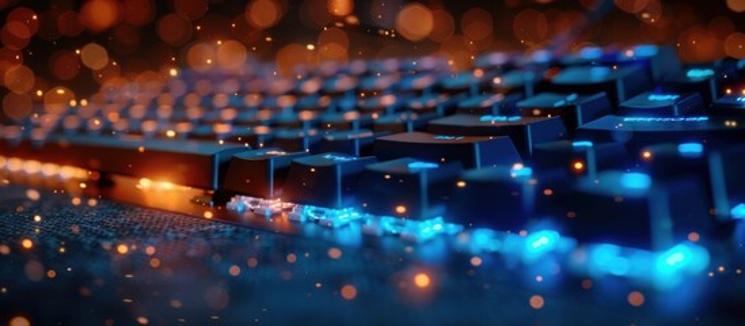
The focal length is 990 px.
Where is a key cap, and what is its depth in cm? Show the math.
Position in the image: (447, 148)
Endpoints: (373, 146), (519, 155)
Size in the image = sqrt((519 - 373)^2 + (155 - 146)^2) = 146 px
Real size: about 3.6 cm
Depth = focal length * real size / size in the image = 990 * 3.6 / 146 = 24.4 cm
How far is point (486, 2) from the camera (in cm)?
32.0
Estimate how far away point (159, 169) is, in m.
0.298
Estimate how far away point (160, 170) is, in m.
0.297
